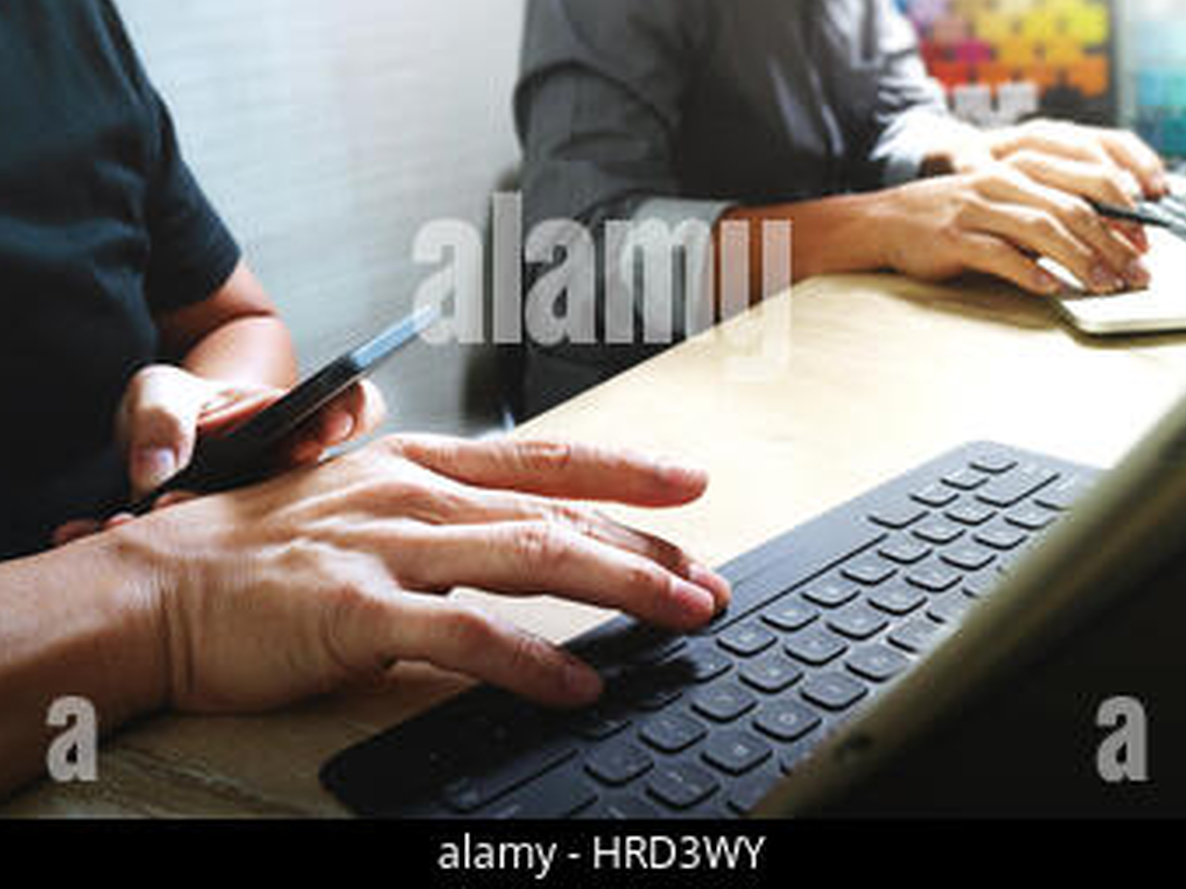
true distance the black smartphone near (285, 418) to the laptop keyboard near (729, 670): 16.4 centimetres
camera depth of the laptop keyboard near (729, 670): 42.1 centimetres
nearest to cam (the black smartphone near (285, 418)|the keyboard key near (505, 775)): the keyboard key
